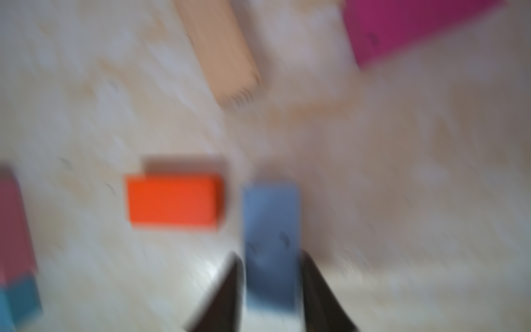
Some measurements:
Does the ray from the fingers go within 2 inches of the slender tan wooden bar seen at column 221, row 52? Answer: nope
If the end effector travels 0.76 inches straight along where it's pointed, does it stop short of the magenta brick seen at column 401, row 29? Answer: yep
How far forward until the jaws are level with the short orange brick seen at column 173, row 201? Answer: 0.7 inches.
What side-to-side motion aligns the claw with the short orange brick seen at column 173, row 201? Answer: Maybe 2.0 inches left.
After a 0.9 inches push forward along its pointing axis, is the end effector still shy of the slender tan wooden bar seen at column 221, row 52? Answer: yep
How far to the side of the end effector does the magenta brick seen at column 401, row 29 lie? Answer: 2.2 inches right, approximately.
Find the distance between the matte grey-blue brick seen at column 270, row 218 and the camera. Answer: 3.5 inches.
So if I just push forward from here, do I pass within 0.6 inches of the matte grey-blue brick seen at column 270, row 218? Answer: nope
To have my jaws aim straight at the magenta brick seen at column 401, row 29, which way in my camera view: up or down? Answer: It's up.
